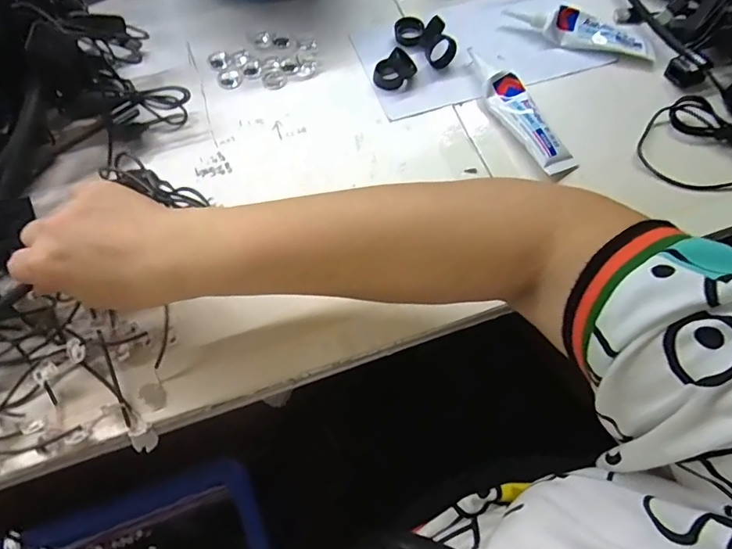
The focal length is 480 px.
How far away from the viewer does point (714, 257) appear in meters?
0.220

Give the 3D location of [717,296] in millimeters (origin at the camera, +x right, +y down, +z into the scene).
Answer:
(145, 9, 199)

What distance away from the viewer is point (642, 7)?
1.582ft

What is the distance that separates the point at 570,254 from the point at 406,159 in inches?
8.29

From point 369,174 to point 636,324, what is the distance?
0.836 ft

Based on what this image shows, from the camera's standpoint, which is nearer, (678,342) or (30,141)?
(678,342)

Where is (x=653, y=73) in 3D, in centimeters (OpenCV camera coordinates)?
(27.2, -19.0, 45.7)

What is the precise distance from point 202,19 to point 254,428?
460mm

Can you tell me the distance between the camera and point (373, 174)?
41.3 cm

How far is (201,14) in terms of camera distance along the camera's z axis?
0.474m

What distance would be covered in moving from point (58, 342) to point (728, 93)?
0.607 m

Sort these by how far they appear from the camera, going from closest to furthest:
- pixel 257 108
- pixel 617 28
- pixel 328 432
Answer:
pixel 257 108, pixel 617 28, pixel 328 432

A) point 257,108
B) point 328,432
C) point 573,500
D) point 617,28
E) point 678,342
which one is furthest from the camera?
point 328,432

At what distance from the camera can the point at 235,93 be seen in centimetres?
43.8

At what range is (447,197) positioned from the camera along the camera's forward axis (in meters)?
0.265

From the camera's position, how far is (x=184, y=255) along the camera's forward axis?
0.274 metres

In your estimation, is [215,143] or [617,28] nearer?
[215,143]

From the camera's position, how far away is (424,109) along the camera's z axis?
44.1 centimetres

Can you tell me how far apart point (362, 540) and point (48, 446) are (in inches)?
14.17

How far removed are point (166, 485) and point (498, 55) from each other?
73.9cm

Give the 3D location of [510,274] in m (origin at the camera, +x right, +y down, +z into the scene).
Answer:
(0.079, 0.000, 0.262)

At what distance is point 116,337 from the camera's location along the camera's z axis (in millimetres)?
341

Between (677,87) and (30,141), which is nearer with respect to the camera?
(30,141)
